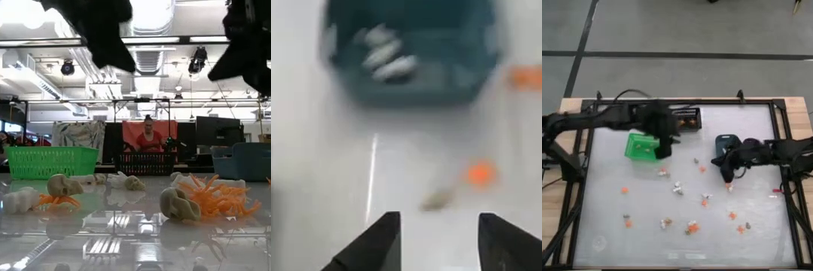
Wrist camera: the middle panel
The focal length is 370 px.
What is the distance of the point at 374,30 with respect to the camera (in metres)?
0.38

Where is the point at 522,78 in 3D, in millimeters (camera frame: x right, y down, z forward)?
(115, -55, 372)

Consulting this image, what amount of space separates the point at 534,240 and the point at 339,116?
287 mm

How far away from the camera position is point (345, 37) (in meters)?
0.37

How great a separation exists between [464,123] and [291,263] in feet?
0.64

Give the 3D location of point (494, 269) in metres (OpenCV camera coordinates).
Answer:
(0.021, 0.032, 0.087)

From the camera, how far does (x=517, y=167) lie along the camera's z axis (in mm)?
329

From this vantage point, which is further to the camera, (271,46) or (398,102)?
(271,46)

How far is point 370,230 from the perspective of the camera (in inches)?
3.56

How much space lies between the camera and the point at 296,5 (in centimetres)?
41.6

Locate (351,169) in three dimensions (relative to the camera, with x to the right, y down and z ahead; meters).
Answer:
(-0.048, 0.030, 0.328)

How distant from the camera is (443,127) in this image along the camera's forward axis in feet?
1.14

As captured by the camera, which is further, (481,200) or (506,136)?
(506,136)

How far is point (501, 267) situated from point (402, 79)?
0.974 feet

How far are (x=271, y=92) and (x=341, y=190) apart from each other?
124 millimetres

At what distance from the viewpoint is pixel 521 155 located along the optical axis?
0.33 m

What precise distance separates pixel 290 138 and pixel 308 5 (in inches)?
6.39

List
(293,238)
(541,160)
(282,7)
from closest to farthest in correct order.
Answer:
1. (293,238)
2. (541,160)
3. (282,7)

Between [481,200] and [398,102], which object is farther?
[398,102]

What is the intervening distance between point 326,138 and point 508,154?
165 millimetres

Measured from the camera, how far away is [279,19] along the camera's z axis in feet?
1.34

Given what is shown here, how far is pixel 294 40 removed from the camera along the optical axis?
15.49 inches

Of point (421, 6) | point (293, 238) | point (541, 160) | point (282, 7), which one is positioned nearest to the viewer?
point (293, 238)
